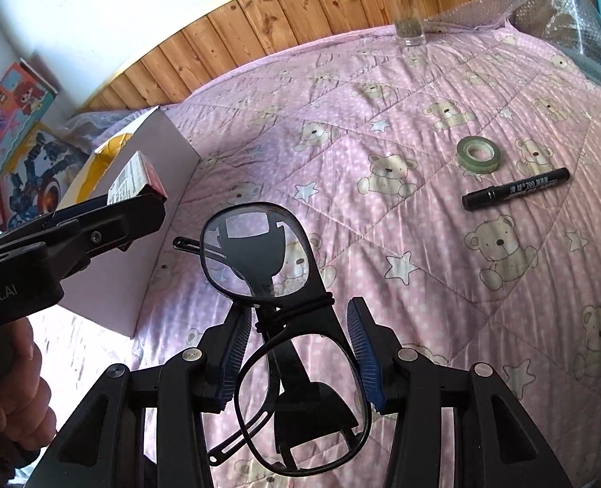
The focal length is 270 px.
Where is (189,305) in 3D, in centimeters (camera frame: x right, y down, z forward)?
(-11.5, 6.4, 25.3)

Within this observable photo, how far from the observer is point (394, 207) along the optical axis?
0.224 m

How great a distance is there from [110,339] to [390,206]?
0.376 meters

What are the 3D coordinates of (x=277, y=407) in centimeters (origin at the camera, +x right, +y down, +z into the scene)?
(-0.9, 6.7, 9.4)

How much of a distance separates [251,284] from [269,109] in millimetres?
387

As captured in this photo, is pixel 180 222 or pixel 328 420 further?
pixel 180 222

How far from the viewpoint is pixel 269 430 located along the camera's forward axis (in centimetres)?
16.1

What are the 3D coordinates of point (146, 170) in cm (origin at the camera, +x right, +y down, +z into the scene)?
(-8.4, -4.0, 12.3)

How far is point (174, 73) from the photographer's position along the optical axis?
0.611 meters

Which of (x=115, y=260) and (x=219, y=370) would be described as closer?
(x=219, y=370)

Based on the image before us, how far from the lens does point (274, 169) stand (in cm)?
31.4

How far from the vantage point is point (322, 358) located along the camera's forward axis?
0.180 metres

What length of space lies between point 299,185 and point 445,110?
20.9 cm

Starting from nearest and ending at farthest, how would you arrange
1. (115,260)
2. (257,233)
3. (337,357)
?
(257,233) < (337,357) < (115,260)

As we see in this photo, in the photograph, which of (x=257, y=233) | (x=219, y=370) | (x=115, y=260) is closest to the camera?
(x=219, y=370)

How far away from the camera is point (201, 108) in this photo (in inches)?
22.08

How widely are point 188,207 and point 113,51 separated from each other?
73.2 centimetres

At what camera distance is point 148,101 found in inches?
27.47

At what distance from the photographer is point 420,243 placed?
197 mm

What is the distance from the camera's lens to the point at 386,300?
186mm

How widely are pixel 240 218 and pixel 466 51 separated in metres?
0.526

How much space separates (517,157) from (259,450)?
0.355m

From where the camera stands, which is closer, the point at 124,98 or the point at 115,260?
the point at 115,260
